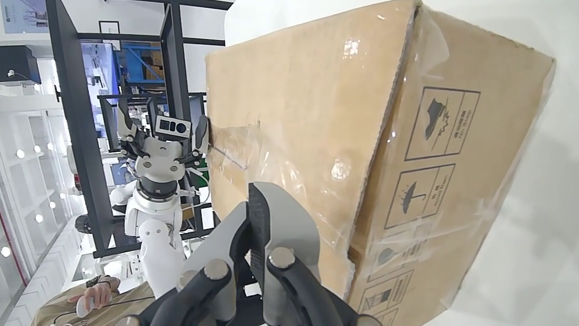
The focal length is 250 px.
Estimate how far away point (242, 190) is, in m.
0.26
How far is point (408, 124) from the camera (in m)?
0.11
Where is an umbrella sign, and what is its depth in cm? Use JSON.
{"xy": [414, 197], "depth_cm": 13.0}
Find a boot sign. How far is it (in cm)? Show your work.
Position in the image: (446, 119)
Endpoints: (433, 157), (452, 89)
Apparent size = √((452 - 433)² + (157 - 89)²) = 71 px
Physical size ≈ 3.3 cm
Depth = focal length · physical size / apparent size = 250 · 3.3 / 71 = 11.6 cm
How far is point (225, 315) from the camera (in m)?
0.09
